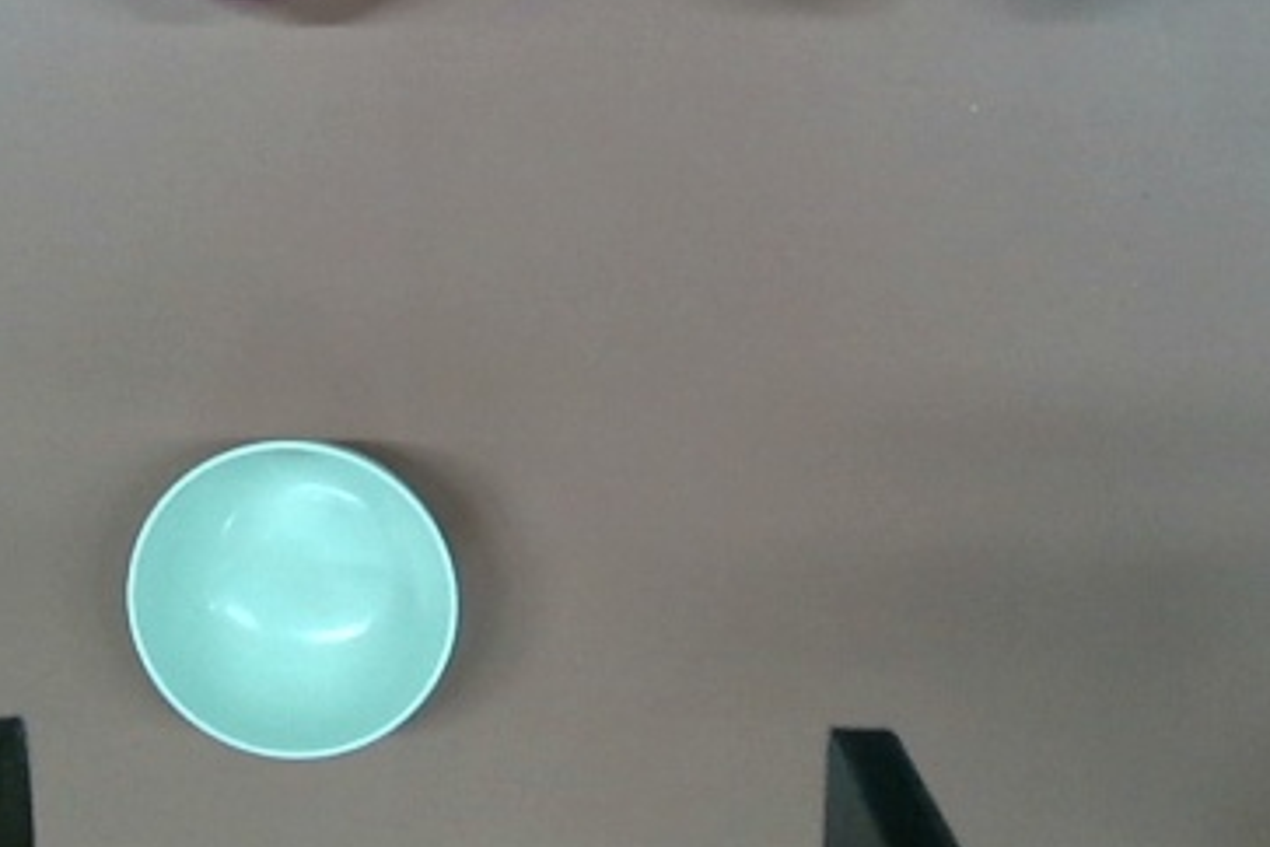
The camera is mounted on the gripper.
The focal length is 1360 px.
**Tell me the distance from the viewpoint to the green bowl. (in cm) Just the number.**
59.6

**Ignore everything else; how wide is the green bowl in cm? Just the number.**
13.6

